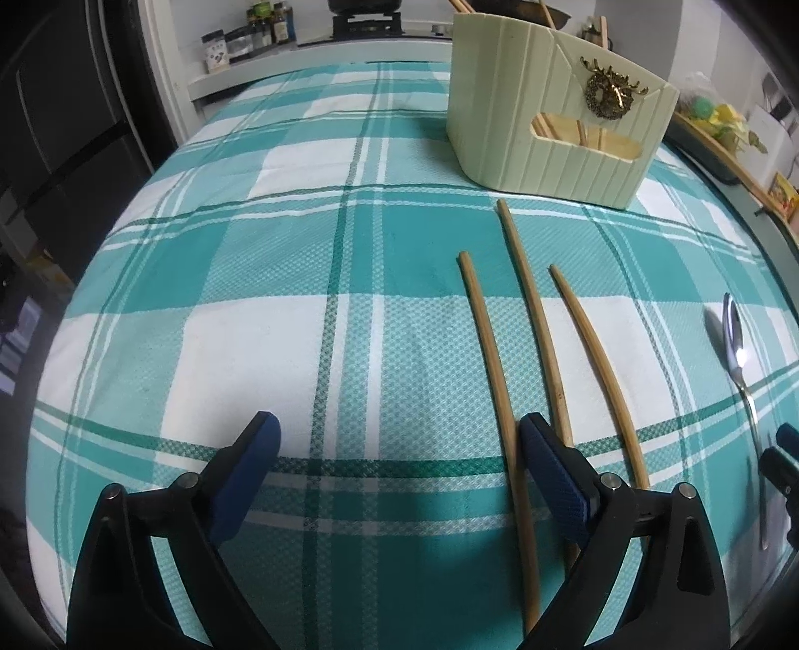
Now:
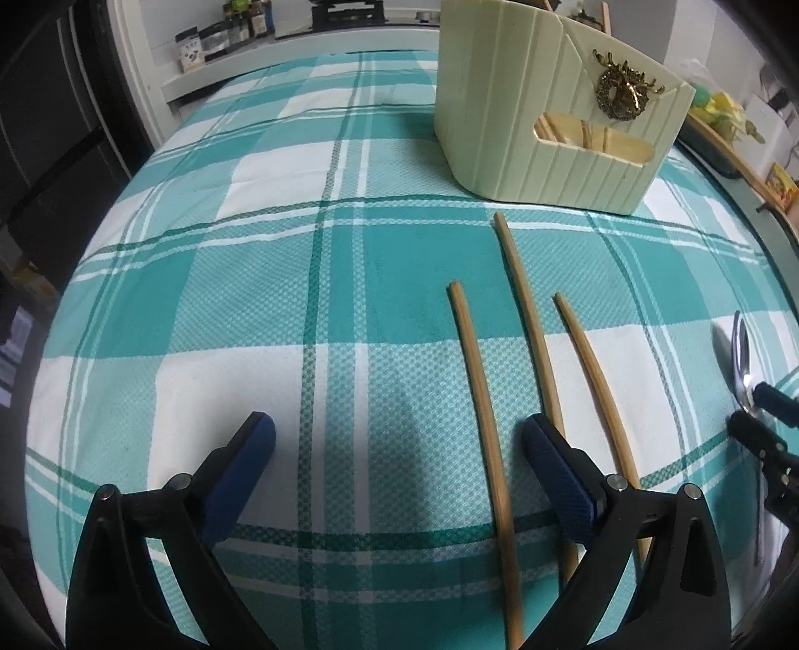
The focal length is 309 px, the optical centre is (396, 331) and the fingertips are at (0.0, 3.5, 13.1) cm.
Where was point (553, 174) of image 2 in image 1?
[549, 167]
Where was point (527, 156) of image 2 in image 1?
[526, 151]
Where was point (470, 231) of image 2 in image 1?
[475, 214]
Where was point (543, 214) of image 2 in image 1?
[541, 203]
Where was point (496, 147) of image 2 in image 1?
[499, 143]
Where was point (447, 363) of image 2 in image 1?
[454, 313]
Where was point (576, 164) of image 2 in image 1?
[569, 159]
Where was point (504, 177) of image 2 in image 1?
[506, 170]
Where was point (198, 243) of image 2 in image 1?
[230, 216]
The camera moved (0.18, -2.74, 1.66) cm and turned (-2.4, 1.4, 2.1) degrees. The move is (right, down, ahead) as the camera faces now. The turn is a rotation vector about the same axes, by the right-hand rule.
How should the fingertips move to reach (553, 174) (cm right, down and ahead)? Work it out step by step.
In image 1: (549, 167)
Lens distortion: too large to triangulate
Depth by eye: about 14.9 cm
Right of the camera: about 9.3 cm
Down from the camera: about -9.3 cm
Offset = (right, down, depth) - fingertips = (9.3, -9.3, 14.9) - (0.0, 3.5, 13.1) = (9.3, -12.8, 1.8) cm
Is that point where the fingertips would close? no
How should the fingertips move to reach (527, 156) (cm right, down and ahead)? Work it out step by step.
In image 1: (526, 151)
Lens distortion: too large to triangulate
Depth by eye: about 13.9 cm
Right of the camera: about 7.2 cm
Down from the camera: about -9.6 cm
Offset = (right, down, depth) - fingertips = (7.2, -9.6, 13.9) - (0.0, 3.5, 13.1) = (7.2, -13.1, 0.8) cm
Is that point where the fingertips would close? no
